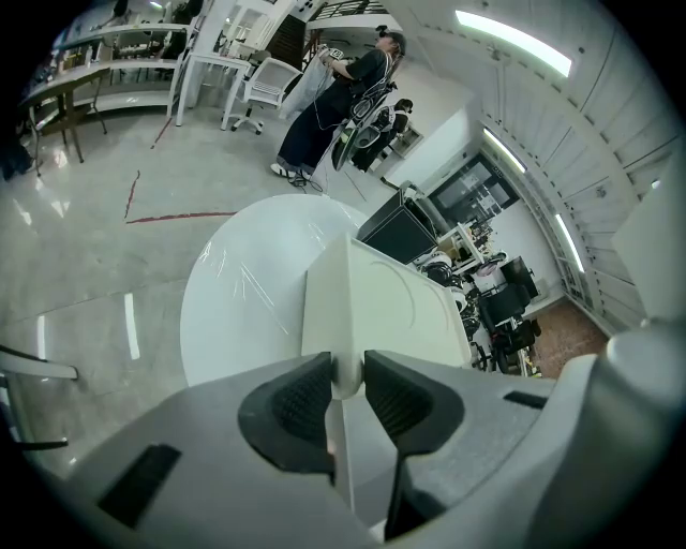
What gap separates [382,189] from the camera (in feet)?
9.85

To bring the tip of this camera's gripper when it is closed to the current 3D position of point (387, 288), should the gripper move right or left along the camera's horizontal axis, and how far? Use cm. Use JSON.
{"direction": "right", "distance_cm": 3.3}

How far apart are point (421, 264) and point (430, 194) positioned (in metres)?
4.12

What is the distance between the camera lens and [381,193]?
110.88 inches

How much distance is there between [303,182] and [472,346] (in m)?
3.43

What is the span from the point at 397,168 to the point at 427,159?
87.6cm

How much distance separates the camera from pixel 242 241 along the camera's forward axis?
171 millimetres

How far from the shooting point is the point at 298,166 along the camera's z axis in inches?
56.63

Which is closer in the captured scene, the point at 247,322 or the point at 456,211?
the point at 247,322

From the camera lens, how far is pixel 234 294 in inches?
5.67

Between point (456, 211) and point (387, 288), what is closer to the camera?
point (387, 288)

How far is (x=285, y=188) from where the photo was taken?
1.33 m

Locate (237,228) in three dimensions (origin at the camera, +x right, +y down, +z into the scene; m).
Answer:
(-0.129, -0.054, 0.172)

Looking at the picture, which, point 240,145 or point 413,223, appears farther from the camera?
point 240,145

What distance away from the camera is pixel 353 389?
91 millimetres

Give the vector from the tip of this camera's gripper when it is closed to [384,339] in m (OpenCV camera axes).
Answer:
(0.026, 0.003, 0.021)

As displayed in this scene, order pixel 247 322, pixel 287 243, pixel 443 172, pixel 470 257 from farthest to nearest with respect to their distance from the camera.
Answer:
pixel 443 172 → pixel 470 257 → pixel 287 243 → pixel 247 322

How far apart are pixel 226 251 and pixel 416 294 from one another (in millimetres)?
214

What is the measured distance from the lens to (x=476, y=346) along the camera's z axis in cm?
214.5

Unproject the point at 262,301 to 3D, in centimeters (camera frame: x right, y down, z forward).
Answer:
(-8.7, 3.0, 16.0)

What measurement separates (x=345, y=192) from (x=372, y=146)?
137.7 cm

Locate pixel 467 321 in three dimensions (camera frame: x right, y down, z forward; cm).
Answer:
(149.1, 57.8, 164.1)

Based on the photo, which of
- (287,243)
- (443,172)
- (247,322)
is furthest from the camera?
(443,172)

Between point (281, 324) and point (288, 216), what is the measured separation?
161mm

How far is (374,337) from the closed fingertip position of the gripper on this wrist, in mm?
25

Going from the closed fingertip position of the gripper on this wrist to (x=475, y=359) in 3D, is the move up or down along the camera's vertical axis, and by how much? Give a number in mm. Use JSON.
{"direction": "down", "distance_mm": 1358}

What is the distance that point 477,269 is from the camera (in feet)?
9.28
